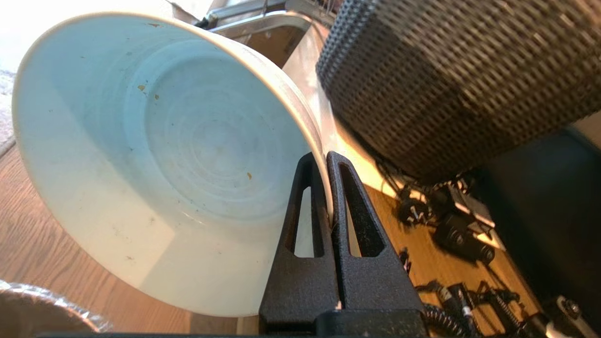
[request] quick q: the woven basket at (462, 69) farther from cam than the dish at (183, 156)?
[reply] Yes
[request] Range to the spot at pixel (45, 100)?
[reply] 11.7 centimetres
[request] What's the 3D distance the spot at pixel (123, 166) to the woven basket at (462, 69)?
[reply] 36.7 centimetres
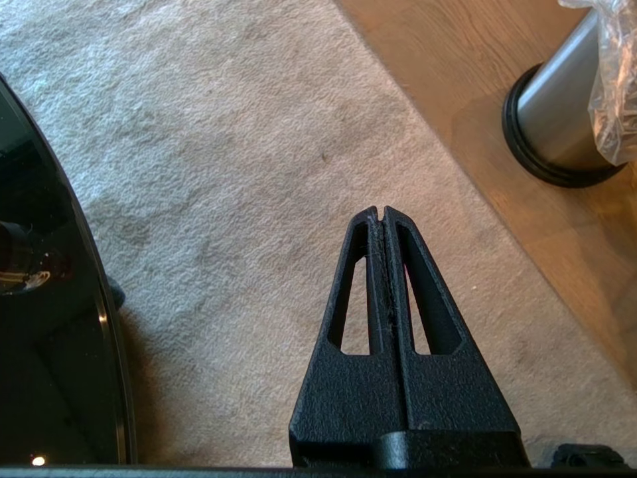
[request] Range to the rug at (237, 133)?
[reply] 76.1 centimetres
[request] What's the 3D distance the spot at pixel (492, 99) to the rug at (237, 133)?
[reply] 45.4 centimetres
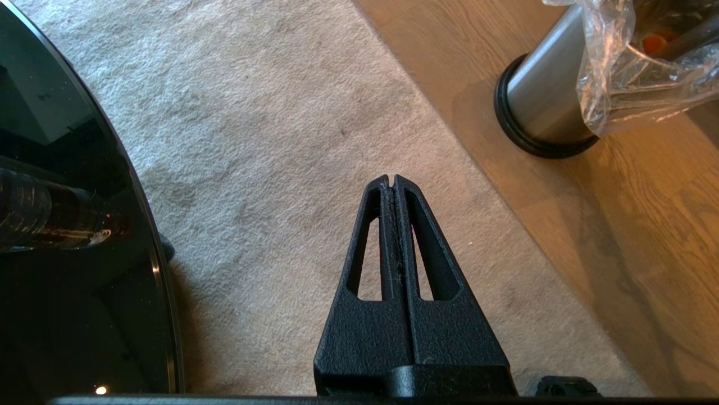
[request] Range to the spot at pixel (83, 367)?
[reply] 23.6 centimetres
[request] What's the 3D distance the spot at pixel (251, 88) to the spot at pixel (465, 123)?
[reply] 44.5 centimetres
